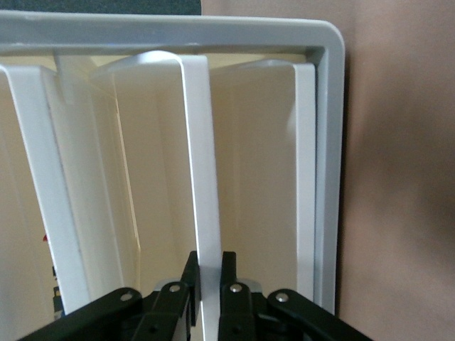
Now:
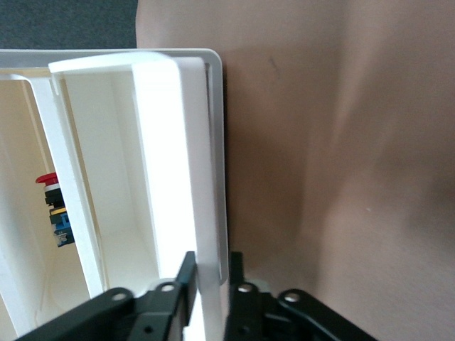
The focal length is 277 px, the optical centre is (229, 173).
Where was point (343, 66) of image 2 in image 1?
out of view
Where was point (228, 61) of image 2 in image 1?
[357, 43]
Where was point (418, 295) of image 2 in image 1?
out of view
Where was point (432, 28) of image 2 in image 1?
out of view
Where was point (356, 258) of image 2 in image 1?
out of view
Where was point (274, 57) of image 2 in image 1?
out of view
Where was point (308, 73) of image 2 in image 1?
out of view
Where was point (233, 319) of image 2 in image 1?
on the gripper
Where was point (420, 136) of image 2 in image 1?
out of view
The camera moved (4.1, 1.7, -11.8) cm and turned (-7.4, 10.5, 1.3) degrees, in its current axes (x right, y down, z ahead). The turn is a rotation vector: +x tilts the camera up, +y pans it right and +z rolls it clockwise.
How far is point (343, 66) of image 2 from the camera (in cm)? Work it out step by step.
Same point in image 1: out of view, so can't triangulate
Estimated depth ≈ 15.2 cm
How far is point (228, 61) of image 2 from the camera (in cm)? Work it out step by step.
Same point in image 1: (357, 43)
Lens distortion: small
Corrected for the turn = (357, 43) rotated by (7.4, -10.5, -1.3) degrees = (303, 4)
Parallax in x = 303 - 228 = 75 px
Pixels from centre = 303 - 229 = 74 px
Depth = (focal length * move right - pixels from centre * move ahead) / parallax = (277 * 4.1 - 74 * (-11.8)) / 75 = (1135.7 - (-873.2)) / 75 = 2008.9 / 75 = 26.8 cm
